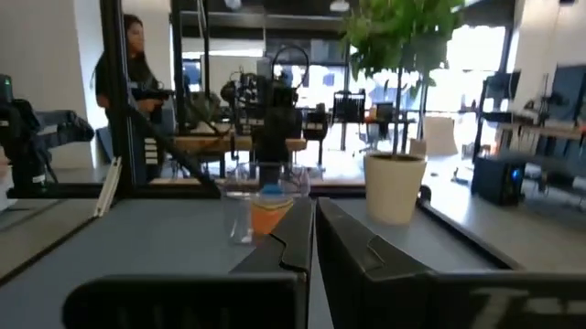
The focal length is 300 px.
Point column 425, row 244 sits 0.57 m from the camera.
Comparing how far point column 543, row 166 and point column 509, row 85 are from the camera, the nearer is point column 543, row 166.
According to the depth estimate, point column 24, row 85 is 3.74 m from the camera.
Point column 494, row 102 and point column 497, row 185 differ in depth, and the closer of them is point column 497, row 185.
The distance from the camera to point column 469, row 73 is 5.28 m.
